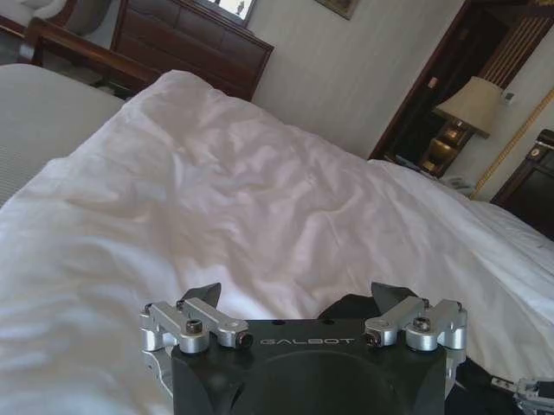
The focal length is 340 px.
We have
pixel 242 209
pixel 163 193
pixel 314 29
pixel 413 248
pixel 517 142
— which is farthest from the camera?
pixel 314 29

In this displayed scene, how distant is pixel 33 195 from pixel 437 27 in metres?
3.886

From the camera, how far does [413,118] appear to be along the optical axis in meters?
3.529

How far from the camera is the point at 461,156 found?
2.625 meters

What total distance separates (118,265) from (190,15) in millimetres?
2729

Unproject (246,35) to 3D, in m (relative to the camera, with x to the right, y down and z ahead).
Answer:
(-0.254, -1.393, 2.665)

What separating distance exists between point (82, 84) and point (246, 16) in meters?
2.129

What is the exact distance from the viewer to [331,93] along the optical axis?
11.339 feet

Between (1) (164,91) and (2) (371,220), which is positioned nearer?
(2) (371,220)

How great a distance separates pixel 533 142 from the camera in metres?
2.120

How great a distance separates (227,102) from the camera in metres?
1.305

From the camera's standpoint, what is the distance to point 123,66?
1366 mm

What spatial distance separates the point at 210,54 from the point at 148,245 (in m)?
2.668

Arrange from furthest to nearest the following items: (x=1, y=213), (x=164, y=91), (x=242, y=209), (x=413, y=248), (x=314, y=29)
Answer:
(x=314, y=29) → (x=164, y=91) → (x=413, y=248) → (x=242, y=209) → (x=1, y=213)

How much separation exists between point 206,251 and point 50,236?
201 mm

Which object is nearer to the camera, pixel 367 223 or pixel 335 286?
pixel 335 286

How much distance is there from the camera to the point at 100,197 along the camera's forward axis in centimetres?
40.0

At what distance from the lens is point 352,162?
1.416 meters

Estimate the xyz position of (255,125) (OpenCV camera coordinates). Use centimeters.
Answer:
(-7.8, -29.4, 116.1)

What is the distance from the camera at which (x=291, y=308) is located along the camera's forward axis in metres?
0.434

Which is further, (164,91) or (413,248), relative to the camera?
(164,91)

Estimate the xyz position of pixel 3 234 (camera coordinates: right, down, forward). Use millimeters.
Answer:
(-237, 20, 292)

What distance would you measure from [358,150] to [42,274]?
378.7 cm
